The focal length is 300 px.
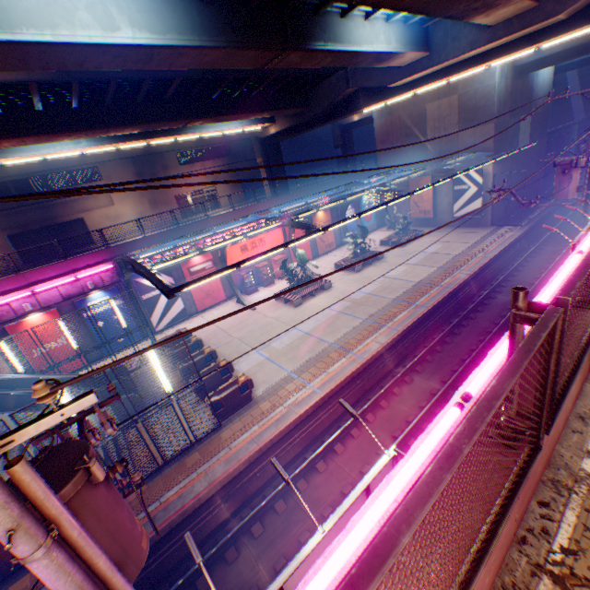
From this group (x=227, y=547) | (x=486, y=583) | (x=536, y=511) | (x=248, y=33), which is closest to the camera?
(x=486, y=583)

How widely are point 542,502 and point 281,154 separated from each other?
40.1 m

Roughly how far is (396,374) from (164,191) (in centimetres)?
3859

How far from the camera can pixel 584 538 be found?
8.18 feet

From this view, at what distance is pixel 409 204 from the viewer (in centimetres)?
3331

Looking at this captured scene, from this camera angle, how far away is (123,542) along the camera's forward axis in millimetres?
3244

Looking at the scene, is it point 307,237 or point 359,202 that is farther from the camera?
point 359,202

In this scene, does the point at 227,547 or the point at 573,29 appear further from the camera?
the point at 573,29

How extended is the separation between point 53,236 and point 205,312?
2526 cm

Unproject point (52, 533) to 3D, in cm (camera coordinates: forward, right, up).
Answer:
(228, -188, -184)

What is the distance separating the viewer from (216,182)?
3.75m

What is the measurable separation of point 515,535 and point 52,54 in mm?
14315

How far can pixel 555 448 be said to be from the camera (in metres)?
3.16

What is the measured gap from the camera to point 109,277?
20172 mm

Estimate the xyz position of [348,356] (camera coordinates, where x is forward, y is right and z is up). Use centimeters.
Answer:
(1528, 279, -318)

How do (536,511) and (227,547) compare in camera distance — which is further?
(227,547)

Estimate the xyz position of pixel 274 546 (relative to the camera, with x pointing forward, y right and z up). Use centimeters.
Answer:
(935, -66, -796)

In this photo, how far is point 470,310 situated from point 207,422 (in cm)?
1660

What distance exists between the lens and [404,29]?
54.4ft

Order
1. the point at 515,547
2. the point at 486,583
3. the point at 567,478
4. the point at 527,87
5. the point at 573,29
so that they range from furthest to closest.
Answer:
the point at 527,87, the point at 573,29, the point at 567,478, the point at 515,547, the point at 486,583

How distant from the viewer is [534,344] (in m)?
1.50

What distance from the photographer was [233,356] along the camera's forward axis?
17625 millimetres

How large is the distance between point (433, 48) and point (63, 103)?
72.1 feet
